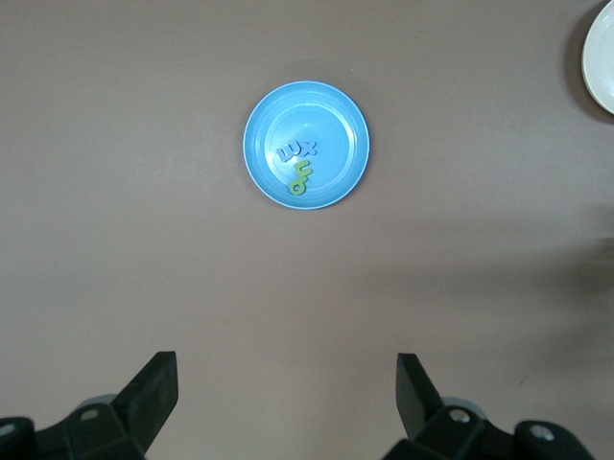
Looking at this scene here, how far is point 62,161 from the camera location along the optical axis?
626mm

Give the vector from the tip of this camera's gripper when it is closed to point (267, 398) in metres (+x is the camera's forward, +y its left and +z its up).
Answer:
(0.499, 0.066, -0.232)

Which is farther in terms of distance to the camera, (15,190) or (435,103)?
(15,190)

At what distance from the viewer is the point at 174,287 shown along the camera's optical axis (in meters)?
0.645

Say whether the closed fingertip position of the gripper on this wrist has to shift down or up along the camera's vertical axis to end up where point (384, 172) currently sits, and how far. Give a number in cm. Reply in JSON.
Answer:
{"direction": "up", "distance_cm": 16.4}

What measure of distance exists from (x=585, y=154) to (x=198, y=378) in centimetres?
75.3

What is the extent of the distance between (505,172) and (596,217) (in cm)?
16.7

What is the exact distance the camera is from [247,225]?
62.7 centimetres

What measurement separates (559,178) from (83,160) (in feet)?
2.586

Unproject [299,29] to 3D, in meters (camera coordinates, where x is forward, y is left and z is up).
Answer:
(0.585, 0.016, 0.325)

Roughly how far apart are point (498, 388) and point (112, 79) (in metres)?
0.839

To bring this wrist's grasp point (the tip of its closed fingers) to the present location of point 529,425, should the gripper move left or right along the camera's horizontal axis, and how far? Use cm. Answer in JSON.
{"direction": "right", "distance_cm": 7.0}

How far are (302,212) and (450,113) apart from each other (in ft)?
0.935

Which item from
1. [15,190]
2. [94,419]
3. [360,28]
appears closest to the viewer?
[94,419]

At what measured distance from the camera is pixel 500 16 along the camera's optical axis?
0.570 metres

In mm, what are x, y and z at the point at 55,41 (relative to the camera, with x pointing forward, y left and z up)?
(603, 416, 315)

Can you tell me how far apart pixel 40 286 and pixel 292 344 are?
45.8 centimetres

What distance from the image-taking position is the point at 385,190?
61.0 cm

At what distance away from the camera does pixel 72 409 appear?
682mm

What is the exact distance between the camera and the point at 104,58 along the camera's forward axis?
1.978 feet

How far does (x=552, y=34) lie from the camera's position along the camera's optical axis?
570 mm

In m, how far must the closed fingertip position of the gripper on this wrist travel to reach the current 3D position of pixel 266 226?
0.472

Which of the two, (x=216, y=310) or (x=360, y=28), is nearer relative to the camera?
(x=360, y=28)

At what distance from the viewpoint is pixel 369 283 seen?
0.630 metres

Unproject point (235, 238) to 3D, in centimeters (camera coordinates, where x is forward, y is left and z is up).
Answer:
(63.0, 12.6, -0.7)

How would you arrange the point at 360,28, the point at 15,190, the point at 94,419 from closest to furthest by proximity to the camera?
the point at 94,419, the point at 360,28, the point at 15,190

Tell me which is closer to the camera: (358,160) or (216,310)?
(358,160)
